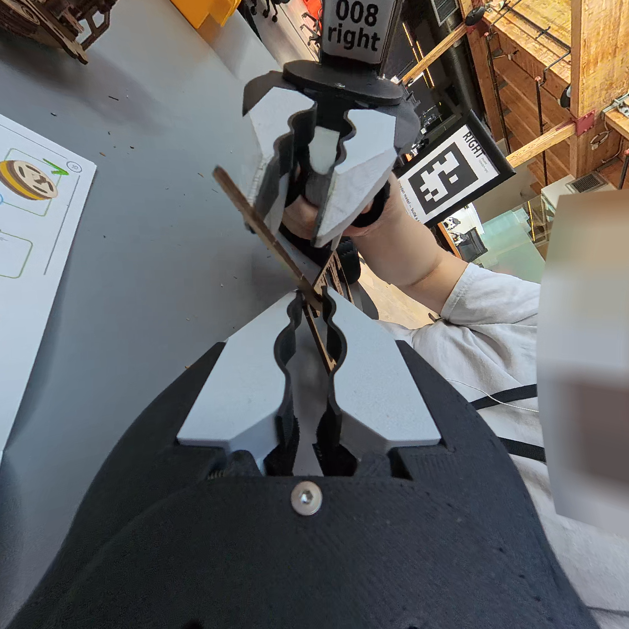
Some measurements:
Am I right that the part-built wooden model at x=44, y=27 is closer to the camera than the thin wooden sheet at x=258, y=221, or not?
No.
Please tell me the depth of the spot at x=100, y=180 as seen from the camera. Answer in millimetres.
155 mm.
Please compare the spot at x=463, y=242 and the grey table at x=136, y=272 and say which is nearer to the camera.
The grey table at x=136, y=272.
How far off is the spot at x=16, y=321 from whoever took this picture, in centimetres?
10.5 cm.
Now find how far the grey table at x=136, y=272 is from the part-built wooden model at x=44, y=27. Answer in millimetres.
135 mm.
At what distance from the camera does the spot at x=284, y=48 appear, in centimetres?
342.2 cm.
